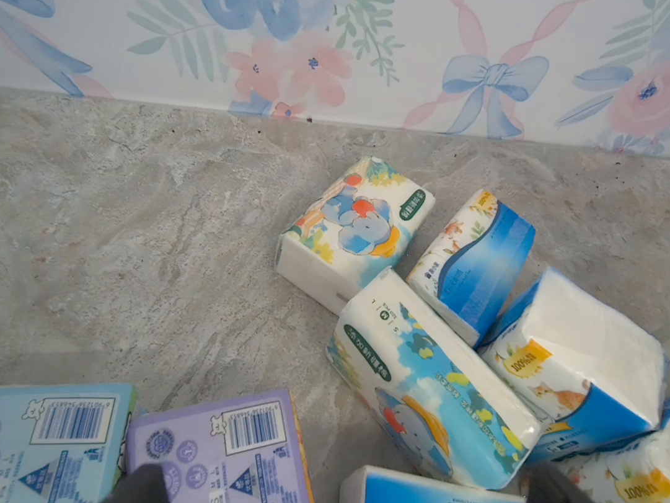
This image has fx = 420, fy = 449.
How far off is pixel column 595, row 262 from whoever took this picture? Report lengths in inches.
Approx. 19.0 inches

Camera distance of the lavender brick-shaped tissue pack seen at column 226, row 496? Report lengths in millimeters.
Approx. 238 millimeters

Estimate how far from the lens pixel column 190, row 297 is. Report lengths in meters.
Approx. 0.358 meters

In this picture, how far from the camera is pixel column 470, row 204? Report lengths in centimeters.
Approx. 36.2 centimeters

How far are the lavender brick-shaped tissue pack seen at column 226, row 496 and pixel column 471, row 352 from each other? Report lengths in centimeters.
Approx. 17.2 centimeters

